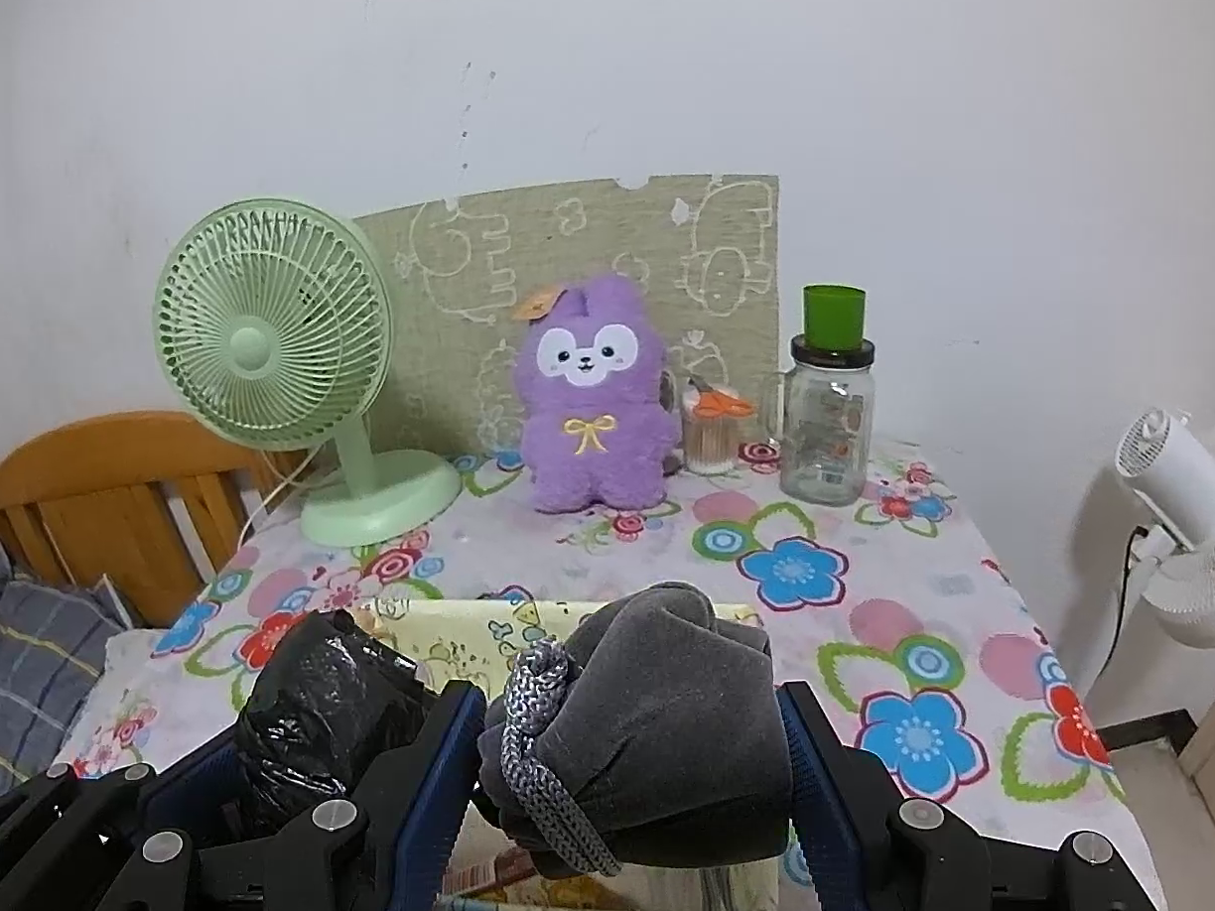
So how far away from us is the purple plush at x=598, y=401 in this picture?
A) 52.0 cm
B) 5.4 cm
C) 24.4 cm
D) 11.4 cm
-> A)
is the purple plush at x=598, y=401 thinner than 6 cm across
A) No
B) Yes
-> A)
